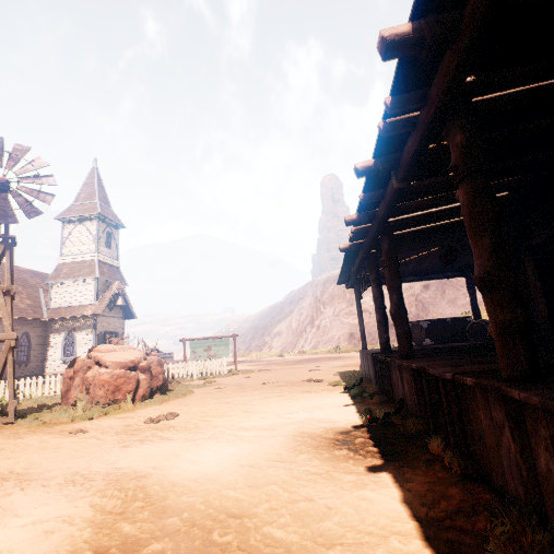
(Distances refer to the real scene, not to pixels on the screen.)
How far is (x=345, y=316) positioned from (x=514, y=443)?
44769 millimetres

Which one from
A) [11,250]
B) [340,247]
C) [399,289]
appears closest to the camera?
[399,289]

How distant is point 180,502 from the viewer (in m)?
3.72

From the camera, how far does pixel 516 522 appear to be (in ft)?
8.03

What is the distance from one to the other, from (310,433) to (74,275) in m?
28.3

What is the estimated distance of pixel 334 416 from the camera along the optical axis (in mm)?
6914

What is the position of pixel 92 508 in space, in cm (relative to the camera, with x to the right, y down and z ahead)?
(-187, 235, 379)

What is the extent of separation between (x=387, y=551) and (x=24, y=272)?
3737 centimetres

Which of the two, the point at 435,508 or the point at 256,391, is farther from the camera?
the point at 256,391

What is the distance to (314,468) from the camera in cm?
421

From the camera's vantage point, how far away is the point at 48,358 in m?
27.6

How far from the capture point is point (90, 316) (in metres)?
27.8

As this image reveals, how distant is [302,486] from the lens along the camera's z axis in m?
3.76

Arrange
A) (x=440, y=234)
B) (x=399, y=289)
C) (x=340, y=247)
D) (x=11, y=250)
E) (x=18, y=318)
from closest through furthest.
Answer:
(x=399, y=289) → (x=340, y=247) → (x=440, y=234) → (x=11, y=250) → (x=18, y=318)

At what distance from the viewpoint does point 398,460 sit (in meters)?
4.21

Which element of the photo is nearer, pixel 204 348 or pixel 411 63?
pixel 411 63

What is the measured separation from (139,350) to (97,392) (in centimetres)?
358

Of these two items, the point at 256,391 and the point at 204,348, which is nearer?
the point at 256,391

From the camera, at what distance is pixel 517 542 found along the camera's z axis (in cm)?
236

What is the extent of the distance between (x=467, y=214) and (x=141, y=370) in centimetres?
1166

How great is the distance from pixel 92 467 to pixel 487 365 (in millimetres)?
5523

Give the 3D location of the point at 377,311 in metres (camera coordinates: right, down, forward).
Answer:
(2.71, 0.92, 9.35)

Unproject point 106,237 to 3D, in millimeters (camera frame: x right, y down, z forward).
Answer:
(-14751, -3492, 30724)
